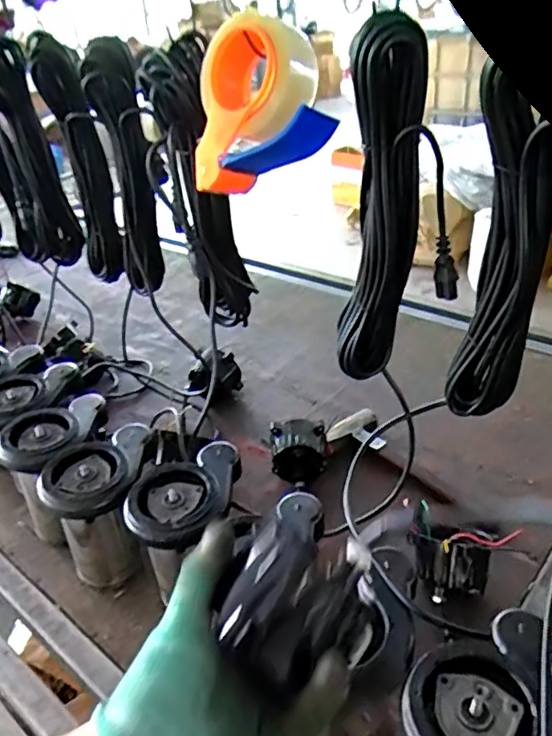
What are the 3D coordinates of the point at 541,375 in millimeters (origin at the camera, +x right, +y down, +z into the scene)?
(531, 15, 1185)

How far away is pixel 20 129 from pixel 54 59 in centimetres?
22.5

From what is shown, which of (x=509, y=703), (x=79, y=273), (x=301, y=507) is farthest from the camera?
(x=79, y=273)

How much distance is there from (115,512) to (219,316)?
300 mm

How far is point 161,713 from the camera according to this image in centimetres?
28.7

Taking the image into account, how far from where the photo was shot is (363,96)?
51.2 cm

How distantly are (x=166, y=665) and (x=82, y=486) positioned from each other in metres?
0.495

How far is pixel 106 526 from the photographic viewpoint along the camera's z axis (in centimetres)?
81.0

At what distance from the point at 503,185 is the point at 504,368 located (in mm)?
173

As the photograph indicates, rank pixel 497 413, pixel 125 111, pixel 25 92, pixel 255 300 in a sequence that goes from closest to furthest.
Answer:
pixel 125 111, pixel 25 92, pixel 497 413, pixel 255 300

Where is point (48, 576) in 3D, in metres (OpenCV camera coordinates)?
(-0.331, 0.304, 0.859)

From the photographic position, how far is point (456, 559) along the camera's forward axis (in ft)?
2.378

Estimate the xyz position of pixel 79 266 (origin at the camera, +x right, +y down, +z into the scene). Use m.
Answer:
(-0.559, -0.288, 1.689)

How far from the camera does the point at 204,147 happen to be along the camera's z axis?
60.9 cm

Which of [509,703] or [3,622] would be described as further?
[3,622]

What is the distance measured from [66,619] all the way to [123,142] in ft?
2.089

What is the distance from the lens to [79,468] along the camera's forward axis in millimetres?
766

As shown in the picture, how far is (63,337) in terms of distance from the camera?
1.277m

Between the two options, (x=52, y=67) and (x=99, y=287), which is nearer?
(x=52, y=67)

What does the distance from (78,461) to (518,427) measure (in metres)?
0.739

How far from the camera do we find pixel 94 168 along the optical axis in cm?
89.4

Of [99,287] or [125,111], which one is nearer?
[125,111]

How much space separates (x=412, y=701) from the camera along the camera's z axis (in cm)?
48.2
